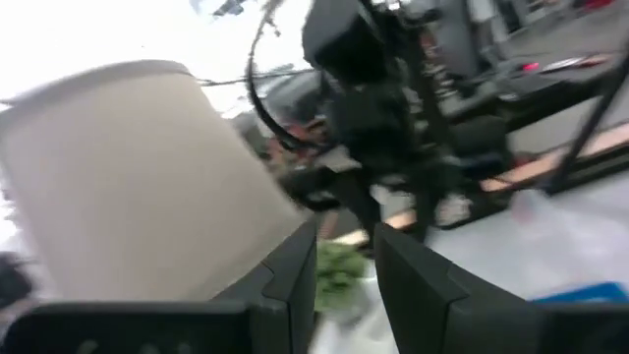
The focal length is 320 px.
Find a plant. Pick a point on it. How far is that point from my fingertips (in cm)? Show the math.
Where the fingertips would meet: at (347, 236), depth ≈ 11.0 cm
Plant: at (341, 264), depth ≈ 55.6 cm
Ahead = object depth − fingertip depth = 55.6 − 11.0 = 44.6 cm
Right of the fingertips ≈ 3.1 cm
Down from the fingertips ≈ 12.7 cm
Total distance = √(ahead² + right² + down²) = √(44.6² + 3.1² + 12.7²) = 46.5 cm
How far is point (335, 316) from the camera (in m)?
0.57
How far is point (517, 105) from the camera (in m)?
0.91
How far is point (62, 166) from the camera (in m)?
0.23
